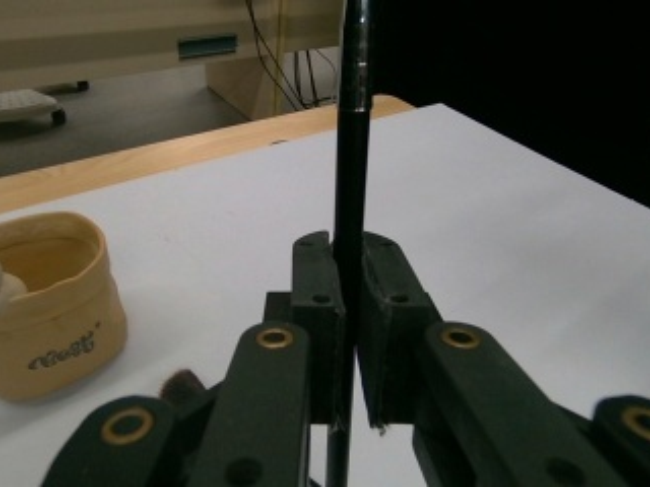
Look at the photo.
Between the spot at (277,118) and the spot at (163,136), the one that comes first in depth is the spot at (277,118).
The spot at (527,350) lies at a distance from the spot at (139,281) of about 0.278 metres.
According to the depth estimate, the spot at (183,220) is 0.373 metres from the camera.
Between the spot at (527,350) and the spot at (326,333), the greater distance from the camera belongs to the spot at (527,350).
